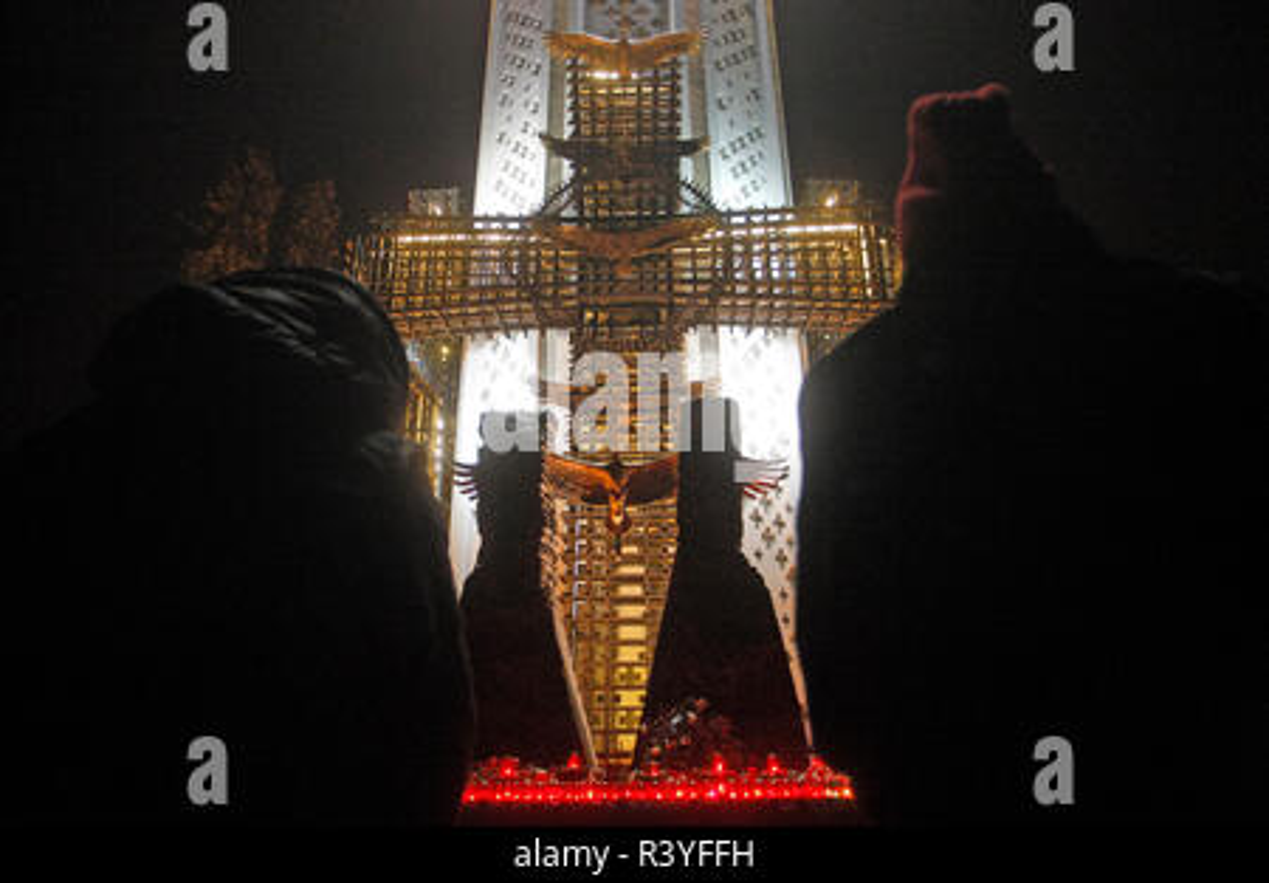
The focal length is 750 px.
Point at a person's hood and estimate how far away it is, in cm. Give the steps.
Position in the image: (260, 356)
Opposite edges: (102, 351), (407, 362)
Span in the image = √((407 - 102)² + (362 - 351)²) = 305 px
Real span ≈ 29.0 cm
Depth = focal length · real span / span in the image = 750 · 29.0 / 305 = 71.3 cm
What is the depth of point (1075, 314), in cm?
72.1
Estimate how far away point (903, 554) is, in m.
0.70
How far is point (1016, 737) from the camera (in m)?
0.67
